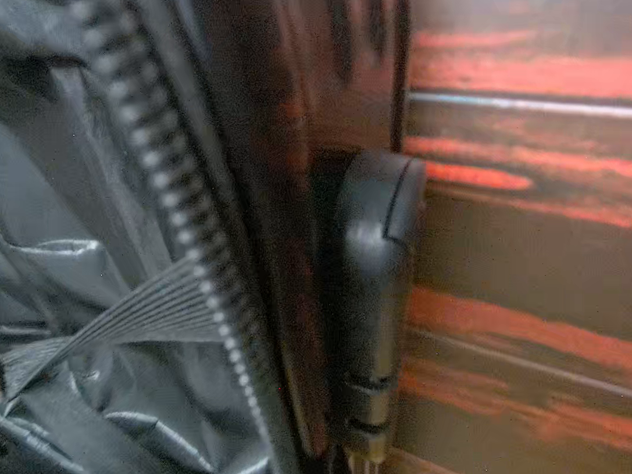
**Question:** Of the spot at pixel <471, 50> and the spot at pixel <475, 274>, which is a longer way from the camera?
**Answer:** The spot at pixel <475, 274> is the farther one.

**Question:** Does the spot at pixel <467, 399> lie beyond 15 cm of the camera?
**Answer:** Yes

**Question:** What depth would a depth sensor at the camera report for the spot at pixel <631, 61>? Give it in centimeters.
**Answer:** That's 13.8 cm.

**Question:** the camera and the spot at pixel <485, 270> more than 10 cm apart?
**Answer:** Yes

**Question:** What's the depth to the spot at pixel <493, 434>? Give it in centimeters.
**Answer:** Somewhere near 23.6 cm.

